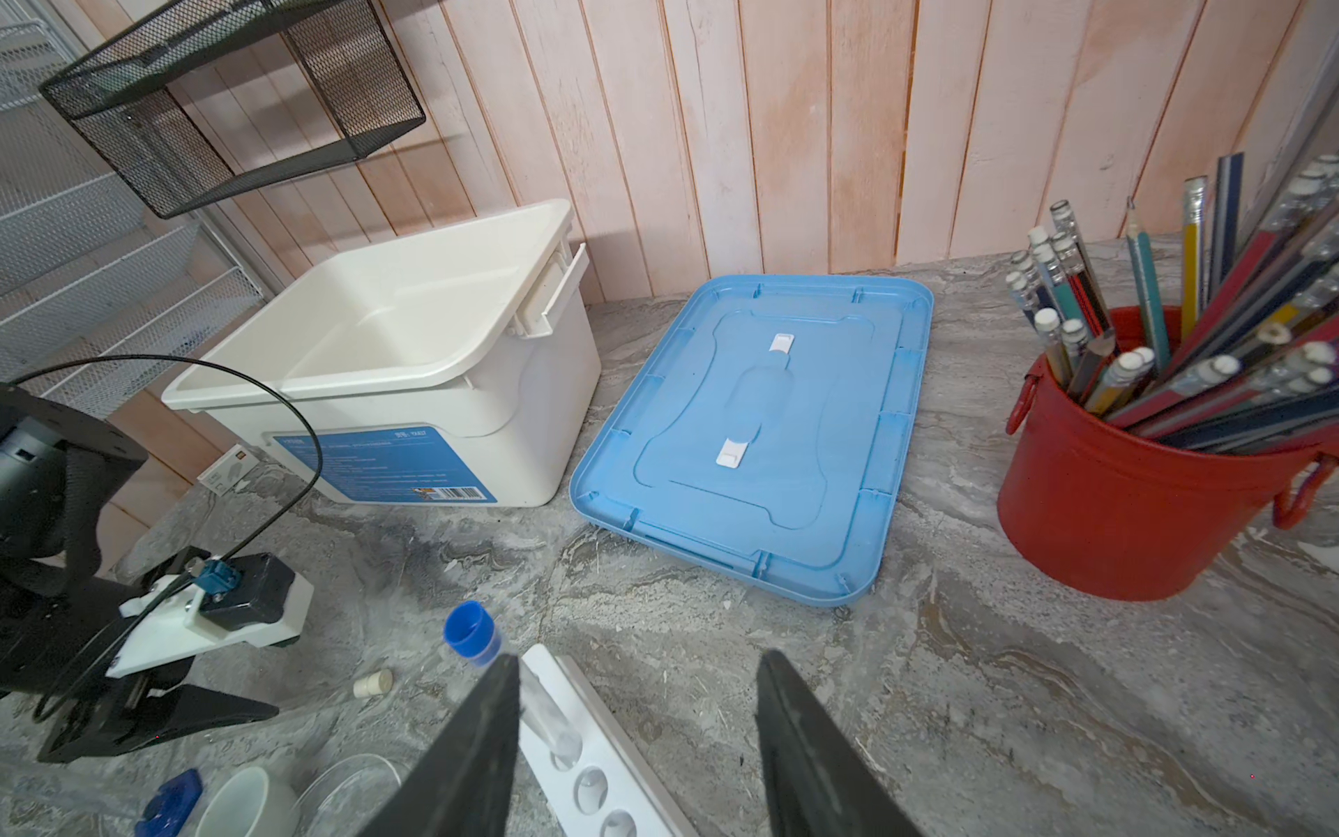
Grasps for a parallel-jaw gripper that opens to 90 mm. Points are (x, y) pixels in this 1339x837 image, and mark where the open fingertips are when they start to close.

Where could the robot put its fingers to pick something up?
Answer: [[376, 715], [377, 666]]

